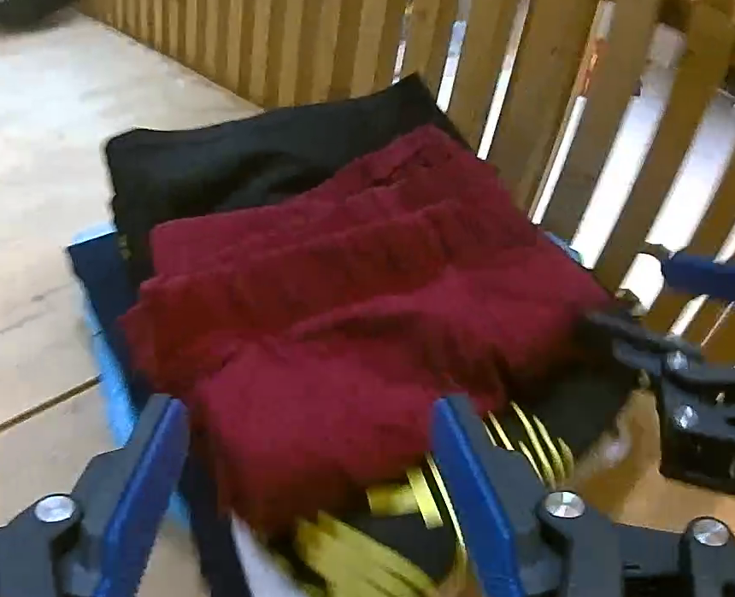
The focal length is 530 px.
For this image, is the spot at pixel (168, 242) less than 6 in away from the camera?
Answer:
No.
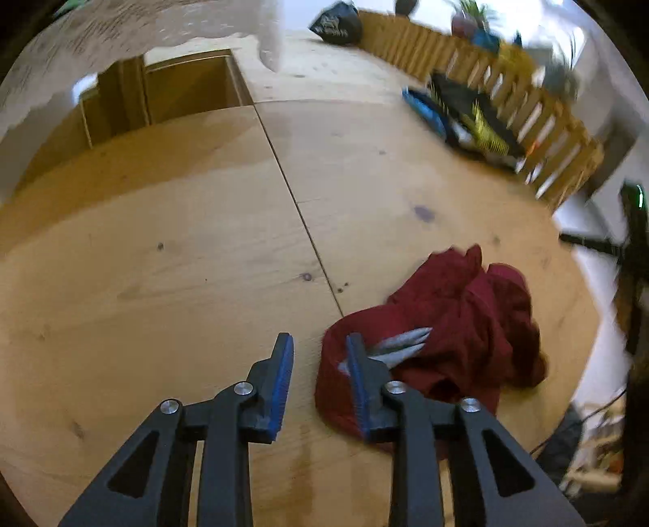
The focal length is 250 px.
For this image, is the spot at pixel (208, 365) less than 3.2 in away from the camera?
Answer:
No.
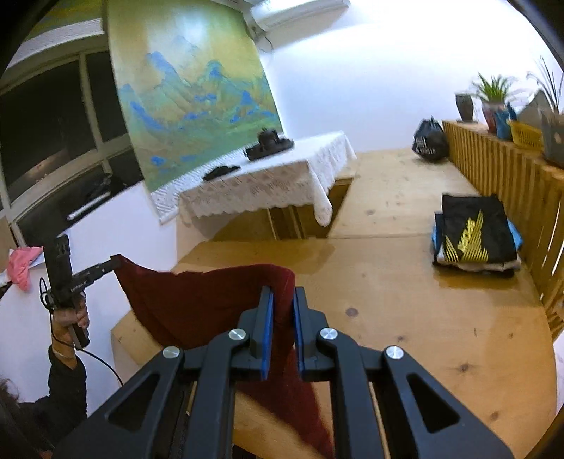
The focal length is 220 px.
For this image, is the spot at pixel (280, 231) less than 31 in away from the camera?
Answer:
No.
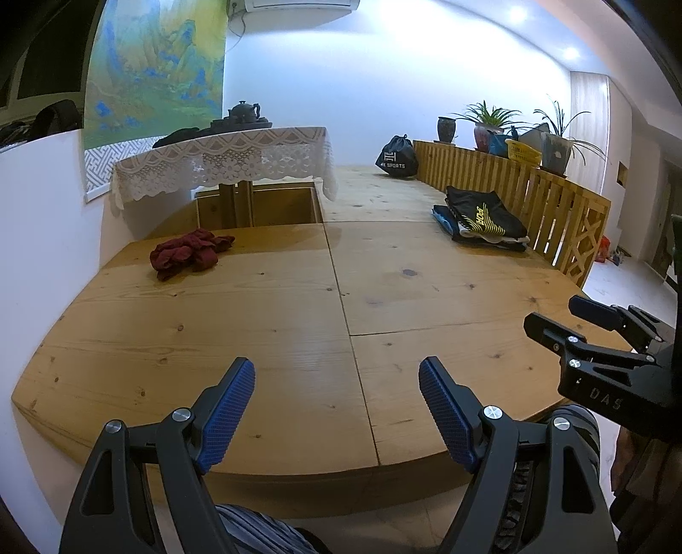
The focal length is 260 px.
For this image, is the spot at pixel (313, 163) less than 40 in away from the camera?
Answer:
Yes.
